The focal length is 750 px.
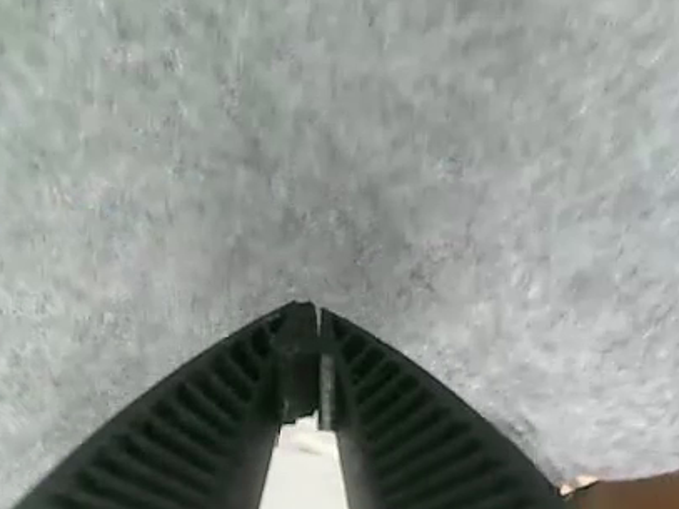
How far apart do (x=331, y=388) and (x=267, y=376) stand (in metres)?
0.011

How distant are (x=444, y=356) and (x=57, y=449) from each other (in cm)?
13.4

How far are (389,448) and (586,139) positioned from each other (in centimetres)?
12.7

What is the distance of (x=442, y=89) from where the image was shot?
19.3 centimetres

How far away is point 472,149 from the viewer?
0.199 m

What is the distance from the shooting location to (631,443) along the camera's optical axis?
234 mm

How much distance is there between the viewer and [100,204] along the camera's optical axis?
216 mm

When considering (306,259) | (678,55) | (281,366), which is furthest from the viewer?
(306,259)

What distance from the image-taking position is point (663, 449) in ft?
0.762

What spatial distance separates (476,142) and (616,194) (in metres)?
0.041

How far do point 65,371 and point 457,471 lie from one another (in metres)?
0.182

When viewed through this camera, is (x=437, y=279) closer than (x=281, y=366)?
No

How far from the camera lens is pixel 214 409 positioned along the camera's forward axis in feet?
0.344

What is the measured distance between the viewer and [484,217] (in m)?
0.207

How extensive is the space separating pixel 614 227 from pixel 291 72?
98mm

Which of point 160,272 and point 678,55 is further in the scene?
point 160,272

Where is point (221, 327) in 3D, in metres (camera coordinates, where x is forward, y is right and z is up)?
(0.233, -0.036, -0.022)

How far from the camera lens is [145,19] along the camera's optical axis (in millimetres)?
191

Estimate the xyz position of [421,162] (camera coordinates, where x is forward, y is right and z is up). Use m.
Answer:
(0.202, 0.022, 0.025)

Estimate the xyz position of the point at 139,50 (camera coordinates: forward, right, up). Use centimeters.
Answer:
(19.5, -5.2, 5.3)

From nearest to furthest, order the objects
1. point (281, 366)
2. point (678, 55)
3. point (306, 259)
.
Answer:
point (281, 366), point (678, 55), point (306, 259)

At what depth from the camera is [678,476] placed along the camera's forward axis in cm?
38.2
